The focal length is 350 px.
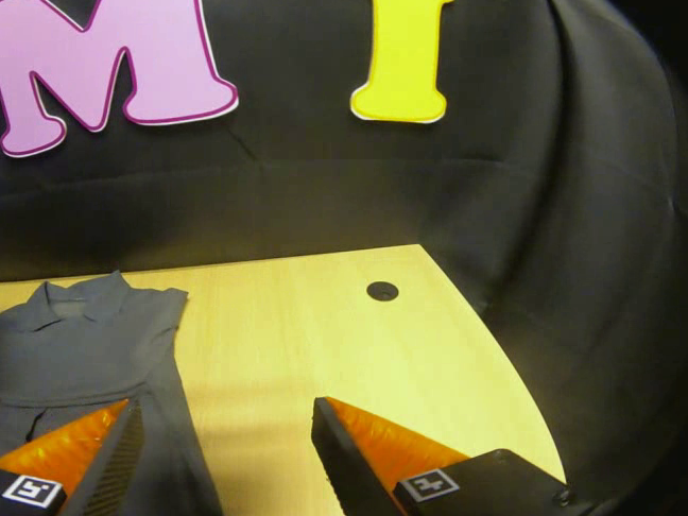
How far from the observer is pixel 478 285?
815mm

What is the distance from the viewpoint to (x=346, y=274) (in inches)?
26.11

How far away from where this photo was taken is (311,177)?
553 millimetres

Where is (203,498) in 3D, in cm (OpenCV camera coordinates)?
(-11.2, 27.9, 24.3)

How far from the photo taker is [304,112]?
456 millimetres

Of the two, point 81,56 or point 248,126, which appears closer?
point 81,56

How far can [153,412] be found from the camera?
320 millimetres

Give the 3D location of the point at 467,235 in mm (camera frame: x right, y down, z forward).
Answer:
(293, -58, 760)

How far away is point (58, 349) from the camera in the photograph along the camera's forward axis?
0.382m

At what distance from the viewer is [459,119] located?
0.545 meters

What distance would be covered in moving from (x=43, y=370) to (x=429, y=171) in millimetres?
768

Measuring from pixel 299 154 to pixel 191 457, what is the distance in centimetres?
49.2

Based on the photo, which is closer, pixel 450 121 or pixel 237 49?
pixel 237 49

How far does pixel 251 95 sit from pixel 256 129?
0.061 m

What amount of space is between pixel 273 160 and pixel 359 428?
1.544 feet

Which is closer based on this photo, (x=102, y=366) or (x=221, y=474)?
(x=221, y=474)

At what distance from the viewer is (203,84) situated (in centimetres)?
36.7

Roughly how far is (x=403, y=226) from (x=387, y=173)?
0.518 ft

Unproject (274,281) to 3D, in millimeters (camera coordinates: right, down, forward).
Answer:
(-128, 50, 620)

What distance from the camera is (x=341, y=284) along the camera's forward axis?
0.634 metres

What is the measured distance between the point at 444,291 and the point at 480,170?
0.283m
